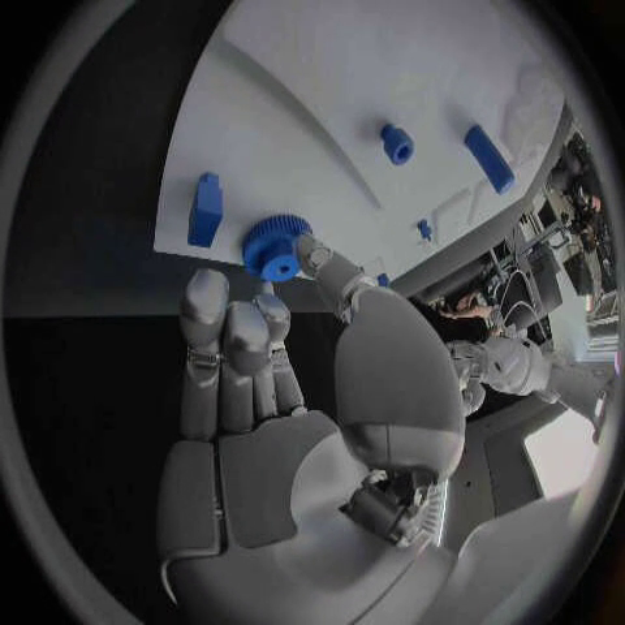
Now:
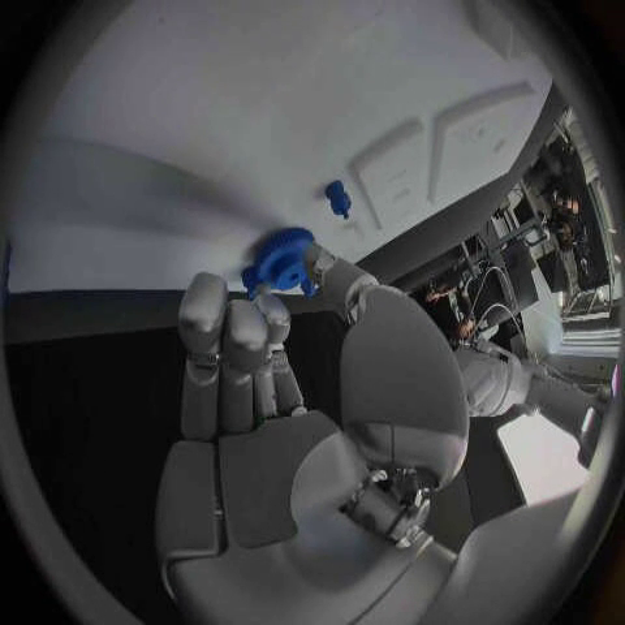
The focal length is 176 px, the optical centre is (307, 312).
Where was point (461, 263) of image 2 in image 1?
[490, 269]
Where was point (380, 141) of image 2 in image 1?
[449, 200]
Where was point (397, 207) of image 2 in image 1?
[449, 231]
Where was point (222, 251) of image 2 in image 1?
[352, 254]
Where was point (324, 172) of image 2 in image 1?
[421, 215]
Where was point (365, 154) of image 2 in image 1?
[440, 206]
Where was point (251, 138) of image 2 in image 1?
[404, 200]
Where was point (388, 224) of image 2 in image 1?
[442, 241]
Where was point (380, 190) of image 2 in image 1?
[443, 224]
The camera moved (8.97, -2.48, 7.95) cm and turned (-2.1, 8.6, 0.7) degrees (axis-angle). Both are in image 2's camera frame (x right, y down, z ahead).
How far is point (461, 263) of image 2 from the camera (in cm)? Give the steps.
In image 1: (490, 269)
Lens distortion: too large to triangulate
Estimated depth ≈ 101.8 cm
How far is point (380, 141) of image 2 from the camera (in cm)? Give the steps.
In image 1: (449, 200)
Lens distortion: too large to triangulate
Estimated depth ≈ 8.2 cm
